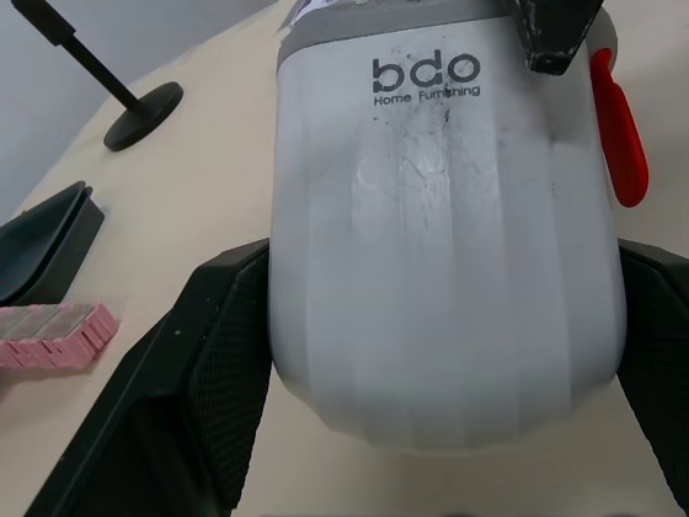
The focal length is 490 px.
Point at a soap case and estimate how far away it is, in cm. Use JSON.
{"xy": [443, 239], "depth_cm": 7.4}
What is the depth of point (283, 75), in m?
0.096
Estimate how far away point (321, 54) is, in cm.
9.1
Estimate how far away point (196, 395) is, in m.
0.061
